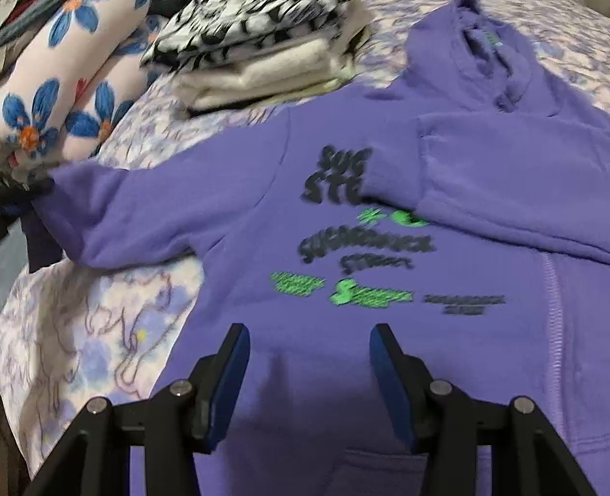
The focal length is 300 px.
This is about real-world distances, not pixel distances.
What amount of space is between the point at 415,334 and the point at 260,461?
11.2 cm

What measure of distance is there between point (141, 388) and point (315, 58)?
38.4 centimetres

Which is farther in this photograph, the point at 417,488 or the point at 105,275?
the point at 105,275

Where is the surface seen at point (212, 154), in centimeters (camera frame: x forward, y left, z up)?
(31.6, 10.6, 10.7)

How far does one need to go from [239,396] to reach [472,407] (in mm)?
133

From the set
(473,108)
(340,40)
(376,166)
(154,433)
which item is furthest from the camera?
(340,40)

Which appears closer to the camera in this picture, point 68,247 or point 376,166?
point 376,166

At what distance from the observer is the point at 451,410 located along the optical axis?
0.062 m

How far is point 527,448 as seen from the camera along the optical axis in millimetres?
44

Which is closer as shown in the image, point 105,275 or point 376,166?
point 376,166

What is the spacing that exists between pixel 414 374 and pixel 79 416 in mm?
100

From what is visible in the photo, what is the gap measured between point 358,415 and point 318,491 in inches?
1.84

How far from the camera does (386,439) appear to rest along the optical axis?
0.392 ft

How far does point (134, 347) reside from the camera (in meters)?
0.211

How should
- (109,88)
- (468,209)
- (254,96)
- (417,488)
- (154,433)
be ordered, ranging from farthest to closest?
(109,88), (254,96), (468,209), (417,488), (154,433)

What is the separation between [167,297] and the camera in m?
0.232

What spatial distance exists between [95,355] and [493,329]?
31.5 cm

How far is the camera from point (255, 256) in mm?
212

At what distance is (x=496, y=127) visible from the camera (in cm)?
21.8

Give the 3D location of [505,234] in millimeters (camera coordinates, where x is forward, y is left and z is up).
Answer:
(167, -135, 10)

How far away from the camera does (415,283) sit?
17.1 centimetres

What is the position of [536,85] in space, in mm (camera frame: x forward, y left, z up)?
(213, -252, 180)

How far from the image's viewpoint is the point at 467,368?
0.132 meters
